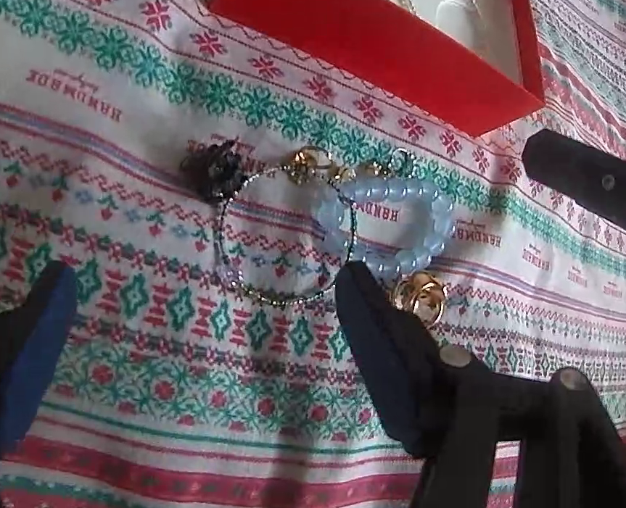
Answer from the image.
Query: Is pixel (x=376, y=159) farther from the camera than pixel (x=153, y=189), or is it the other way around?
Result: From the camera's viewpoint, the farther of pixel (x=376, y=159) and pixel (x=153, y=189) is pixel (x=376, y=159).
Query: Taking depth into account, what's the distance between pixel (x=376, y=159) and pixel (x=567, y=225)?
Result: A string stretched from pixel (x=376, y=159) to pixel (x=567, y=225) would measure 0.186 m.
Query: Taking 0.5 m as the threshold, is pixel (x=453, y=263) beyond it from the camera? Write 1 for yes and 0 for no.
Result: 0
